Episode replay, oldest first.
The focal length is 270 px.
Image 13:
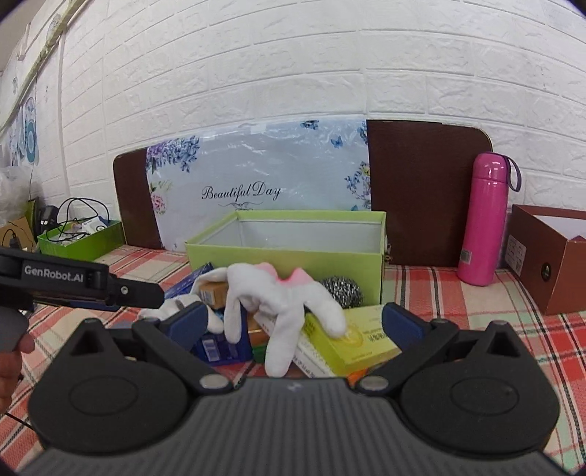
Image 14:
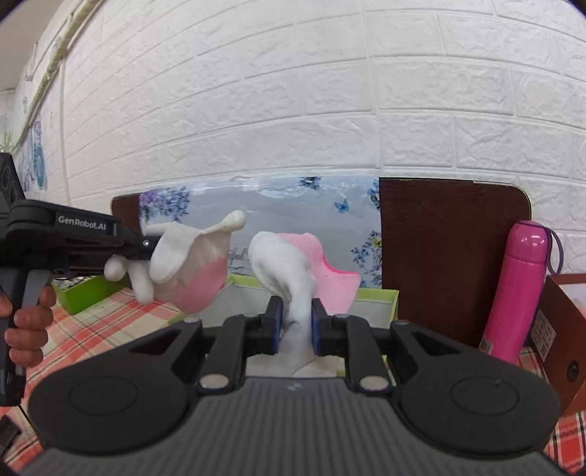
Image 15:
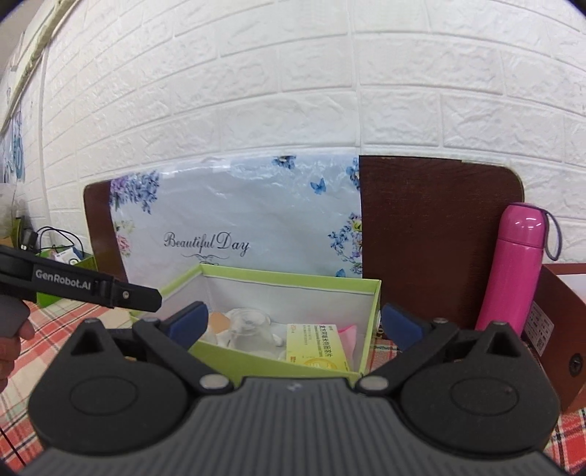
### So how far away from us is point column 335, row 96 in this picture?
30.8 cm.

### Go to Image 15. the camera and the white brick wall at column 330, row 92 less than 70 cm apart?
Yes.

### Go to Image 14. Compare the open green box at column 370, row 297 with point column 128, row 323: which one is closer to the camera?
The open green box at column 370, row 297.

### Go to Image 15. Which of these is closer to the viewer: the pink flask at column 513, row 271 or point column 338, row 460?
Point column 338, row 460.

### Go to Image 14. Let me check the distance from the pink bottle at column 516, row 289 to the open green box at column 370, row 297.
20.2 cm.

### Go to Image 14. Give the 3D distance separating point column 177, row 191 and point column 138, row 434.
48.9 cm.

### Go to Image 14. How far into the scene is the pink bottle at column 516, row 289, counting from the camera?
23.3 cm.

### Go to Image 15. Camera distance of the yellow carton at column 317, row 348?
29.3 cm.

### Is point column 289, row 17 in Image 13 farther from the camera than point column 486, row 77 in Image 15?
Yes.

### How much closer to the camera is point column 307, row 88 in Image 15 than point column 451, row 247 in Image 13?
9.5 cm.

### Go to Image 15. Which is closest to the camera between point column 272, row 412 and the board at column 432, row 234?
Point column 272, row 412.

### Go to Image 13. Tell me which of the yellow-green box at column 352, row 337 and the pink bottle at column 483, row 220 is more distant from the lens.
The pink bottle.

